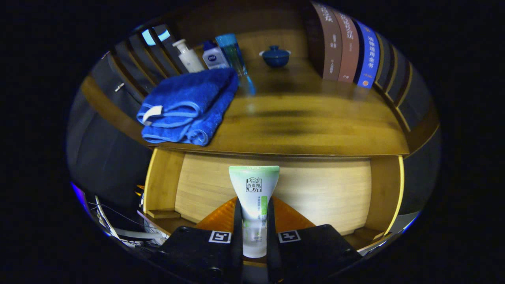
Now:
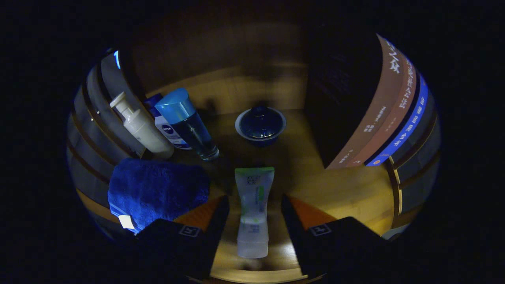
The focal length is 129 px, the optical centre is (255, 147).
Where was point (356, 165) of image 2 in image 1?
[347, 81]
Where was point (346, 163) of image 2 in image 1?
[337, 76]
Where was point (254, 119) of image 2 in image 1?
[271, 51]
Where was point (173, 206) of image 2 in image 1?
[215, 80]
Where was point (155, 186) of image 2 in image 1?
[202, 76]
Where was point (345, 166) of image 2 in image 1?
[338, 79]
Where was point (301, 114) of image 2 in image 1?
[307, 59]
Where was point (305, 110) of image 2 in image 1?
[309, 57]
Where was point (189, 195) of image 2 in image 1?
[227, 78]
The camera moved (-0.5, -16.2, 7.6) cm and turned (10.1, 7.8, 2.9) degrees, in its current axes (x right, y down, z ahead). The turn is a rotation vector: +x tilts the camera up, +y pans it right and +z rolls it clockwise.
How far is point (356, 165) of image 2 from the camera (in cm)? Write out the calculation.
In image 1: (347, 81)
Lens distortion: too large to triangulate
Estimated depth ≈ 16.0 cm
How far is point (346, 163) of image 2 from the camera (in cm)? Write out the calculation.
In image 1: (337, 76)
Lens distortion: too large to triangulate
Estimated depth ≈ 15.3 cm
